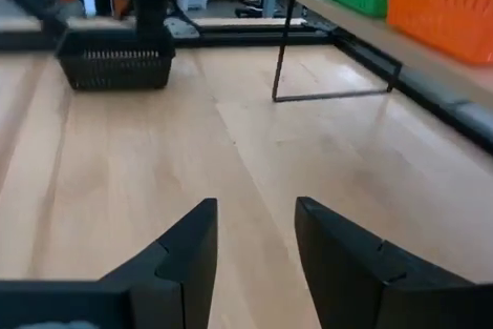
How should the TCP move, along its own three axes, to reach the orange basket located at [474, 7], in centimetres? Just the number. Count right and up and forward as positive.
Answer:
[+15.1, +6.6, +13.8]
